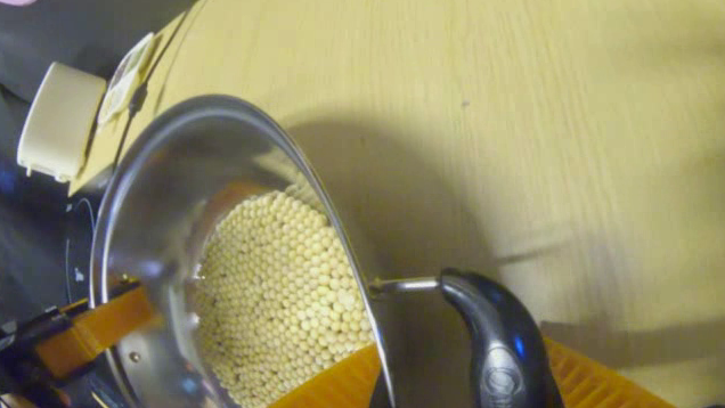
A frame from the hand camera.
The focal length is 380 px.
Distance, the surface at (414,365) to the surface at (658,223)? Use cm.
13.9 cm
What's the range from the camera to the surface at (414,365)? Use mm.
167 mm
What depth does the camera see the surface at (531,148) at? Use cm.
15.8 cm
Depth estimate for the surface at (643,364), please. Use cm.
11.1 cm
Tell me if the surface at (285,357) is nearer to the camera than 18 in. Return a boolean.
true
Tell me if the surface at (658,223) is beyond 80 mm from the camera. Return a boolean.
true
